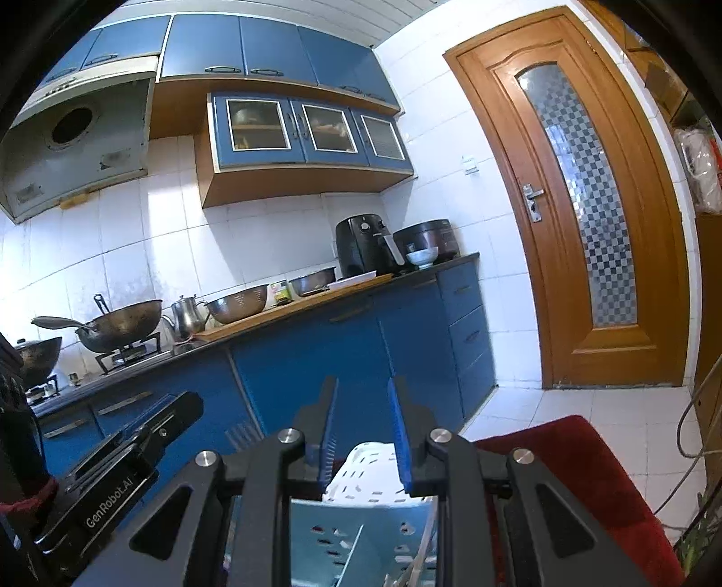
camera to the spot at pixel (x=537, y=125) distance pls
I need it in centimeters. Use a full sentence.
The distance between the lens and the spot at pixel (x=537, y=125) is 86.4 cm.

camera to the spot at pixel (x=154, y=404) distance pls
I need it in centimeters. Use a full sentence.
The distance between the lens and the spot at pixel (x=154, y=404) is 45.3 cm.

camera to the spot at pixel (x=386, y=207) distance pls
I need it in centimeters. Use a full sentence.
The distance between the lens and the spot at pixel (x=386, y=207) is 168.2 cm.

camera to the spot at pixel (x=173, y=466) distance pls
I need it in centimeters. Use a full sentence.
The distance between the lens and the spot at pixel (x=173, y=466) is 45.5 cm.

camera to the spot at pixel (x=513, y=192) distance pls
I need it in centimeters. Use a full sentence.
The distance between the lens and the spot at pixel (x=513, y=192) is 109.0 cm.

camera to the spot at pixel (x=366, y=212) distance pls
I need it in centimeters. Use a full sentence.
The distance between the lens and the spot at pixel (x=366, y=212) is 158.8 cm.

